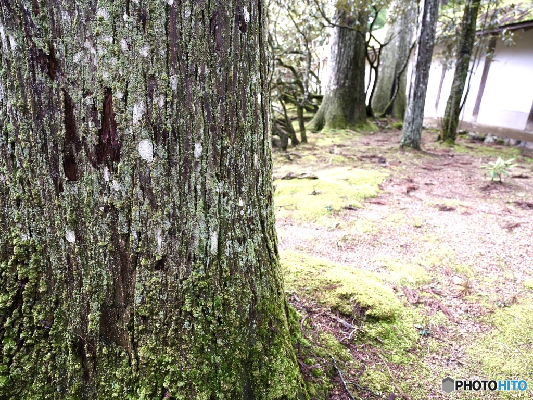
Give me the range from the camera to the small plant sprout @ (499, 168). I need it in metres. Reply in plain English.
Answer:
Somewhere near 3.334m.
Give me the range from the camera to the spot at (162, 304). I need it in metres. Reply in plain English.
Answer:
Somewhere near 1.056m.
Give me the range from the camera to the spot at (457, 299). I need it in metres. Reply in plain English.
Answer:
Somewhere near 1.764m.
